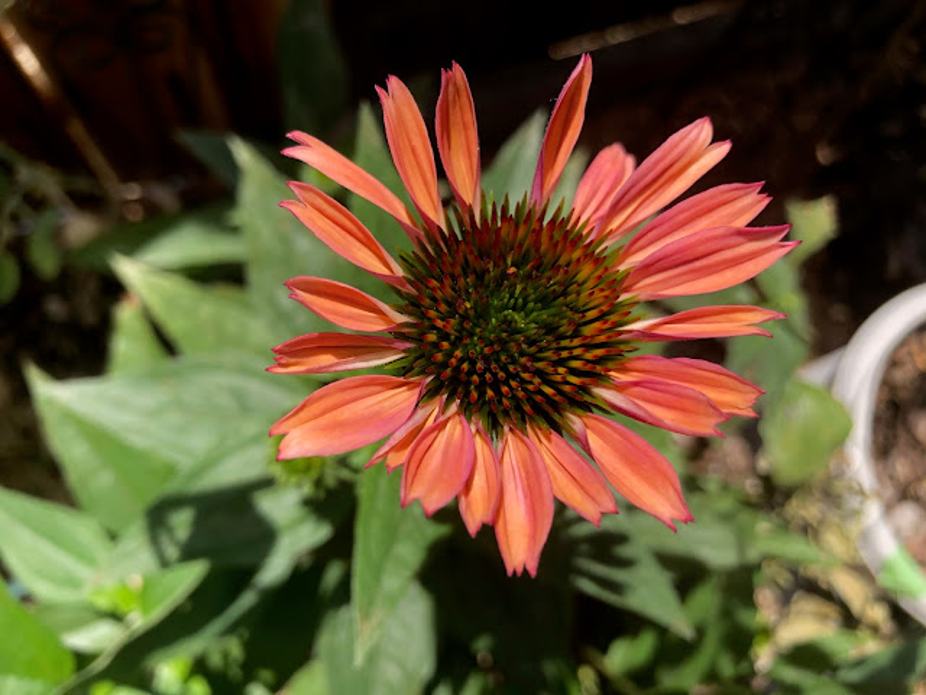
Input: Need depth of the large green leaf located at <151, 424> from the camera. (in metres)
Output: The large green leaf located at <151, 424> sits about 0.190m away.
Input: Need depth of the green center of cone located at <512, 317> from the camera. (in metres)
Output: The green center of cone located at <512, 317> sits about 0.161m away.
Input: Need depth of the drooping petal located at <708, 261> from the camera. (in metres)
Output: The drooping petal located at <708, 261> sits about 0.138m away.
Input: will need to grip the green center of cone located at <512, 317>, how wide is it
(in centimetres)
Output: 3.8cm, roughly.
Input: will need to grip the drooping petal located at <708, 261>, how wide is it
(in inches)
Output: Looks like 0.4in.
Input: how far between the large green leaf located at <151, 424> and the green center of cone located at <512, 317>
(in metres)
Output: Around 0.083m.
